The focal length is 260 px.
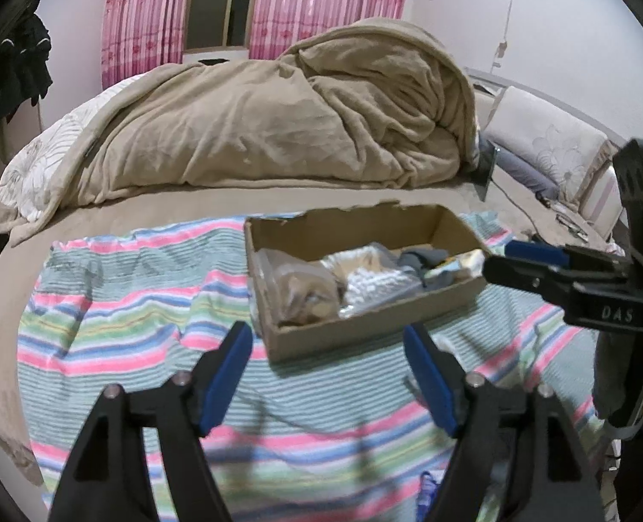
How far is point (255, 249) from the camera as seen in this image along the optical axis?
261 mm

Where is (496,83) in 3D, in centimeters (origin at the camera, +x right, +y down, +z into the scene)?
(127.5, -130.8, 126.1)

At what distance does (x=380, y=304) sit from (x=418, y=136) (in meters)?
0.466

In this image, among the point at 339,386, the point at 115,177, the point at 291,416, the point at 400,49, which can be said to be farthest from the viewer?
the point at 400,49

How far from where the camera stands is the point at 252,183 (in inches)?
18.08

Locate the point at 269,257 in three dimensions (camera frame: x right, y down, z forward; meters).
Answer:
(-0.044, -0.003, 0.223)

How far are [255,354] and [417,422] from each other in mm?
165

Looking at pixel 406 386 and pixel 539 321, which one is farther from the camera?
pixel 539 321

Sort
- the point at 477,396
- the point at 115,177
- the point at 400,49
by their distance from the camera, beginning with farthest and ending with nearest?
the point at 400,49 > the point at 115,177 > the point at 477,396

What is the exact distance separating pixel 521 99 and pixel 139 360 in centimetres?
178.1

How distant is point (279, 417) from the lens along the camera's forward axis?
0.178 m

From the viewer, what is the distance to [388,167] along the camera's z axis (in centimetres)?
52.2

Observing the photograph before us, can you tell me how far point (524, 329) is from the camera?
274 mm

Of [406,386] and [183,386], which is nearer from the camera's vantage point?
[183,386]

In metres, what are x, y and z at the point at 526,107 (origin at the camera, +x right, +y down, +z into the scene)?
(1.104, -0.835, 0.898)

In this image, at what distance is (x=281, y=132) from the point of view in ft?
1.407

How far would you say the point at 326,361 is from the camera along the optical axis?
0.218m

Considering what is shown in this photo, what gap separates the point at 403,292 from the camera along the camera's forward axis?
0.233 metres

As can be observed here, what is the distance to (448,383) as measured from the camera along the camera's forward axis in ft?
0.241

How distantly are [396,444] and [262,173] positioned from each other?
46.3cm

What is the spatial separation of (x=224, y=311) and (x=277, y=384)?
0.088 meters

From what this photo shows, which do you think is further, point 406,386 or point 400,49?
point 400,49

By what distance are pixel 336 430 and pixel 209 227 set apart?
0.865 ft
